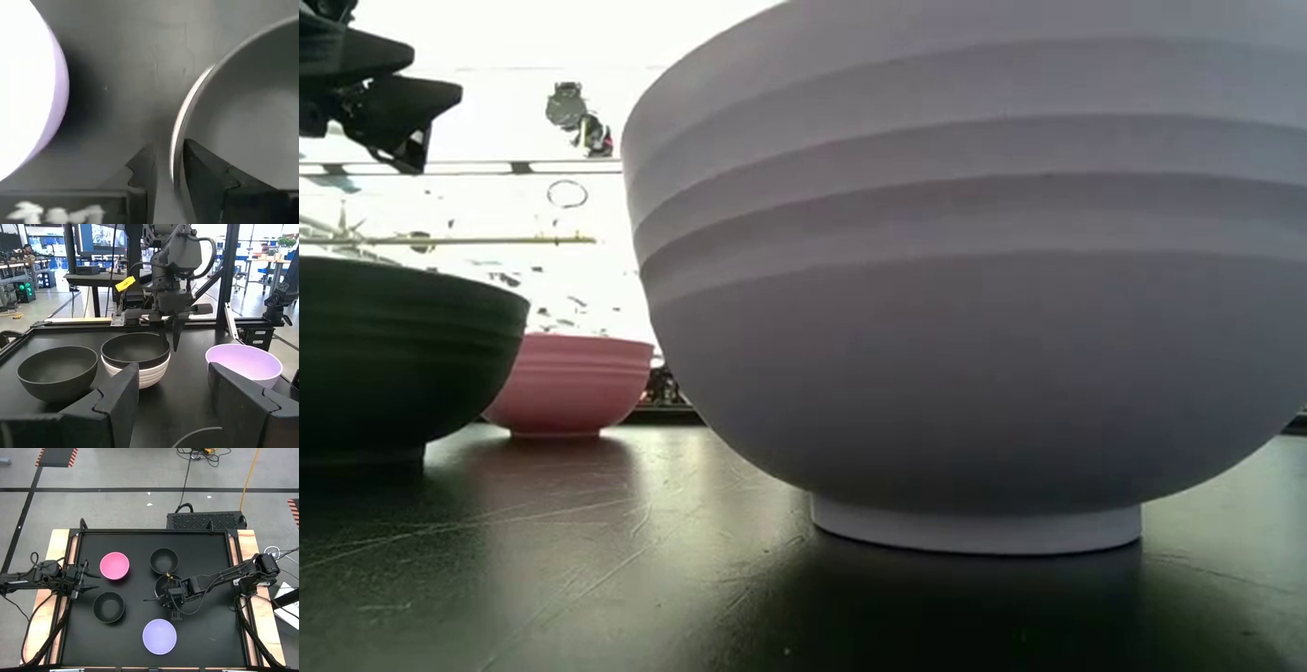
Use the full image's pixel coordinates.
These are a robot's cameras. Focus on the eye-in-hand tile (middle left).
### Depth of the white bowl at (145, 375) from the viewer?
~15.4 inches

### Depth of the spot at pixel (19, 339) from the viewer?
~26.7 inches

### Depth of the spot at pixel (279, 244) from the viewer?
~157.2 inches

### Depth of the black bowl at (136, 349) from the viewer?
~20.4 inches

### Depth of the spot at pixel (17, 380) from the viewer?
~19.1 inches

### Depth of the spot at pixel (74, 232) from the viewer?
~46.6 inches

